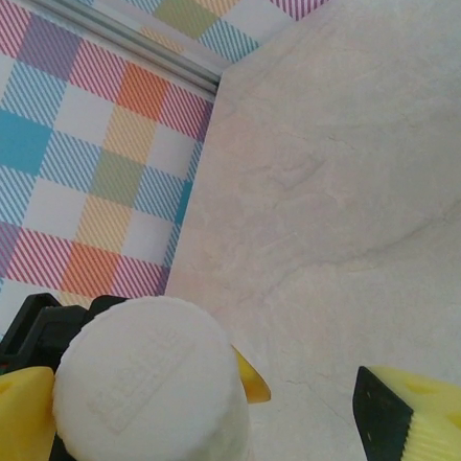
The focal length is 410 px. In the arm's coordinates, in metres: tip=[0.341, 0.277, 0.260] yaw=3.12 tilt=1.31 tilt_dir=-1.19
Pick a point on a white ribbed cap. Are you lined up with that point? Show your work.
White ribbed cap: at (150, 402)
Spot straight below the gripper: (206, 387)
Error right in the image ≈ 0.000 m
Error up in the image ≈ -0.006 m
Image right, in the arm's axes = (cos(yaw), sin(yaw)) = (cos(3.12), sin(3.12)) = (-1.000, 0.022)
Image up, in the arm's axes = (-sin(yaw), cos(yaw)) = (-0.022, -1.000)
Move = error right · image right + error up · image up = 0.000 · (-1.000, 0.022) + (-0.006) · (-0.022, -1.000) = (0.000, 0.006) m
Target = tip + move = (0.341, 0.277) + (0.000, 0.006) = (0.341, 0.283) m
Length of the move = √(0.000² + 0.006²) = 0.006 m
Lined up (within 0.02 m)? 0.006 < 0.02, so yes
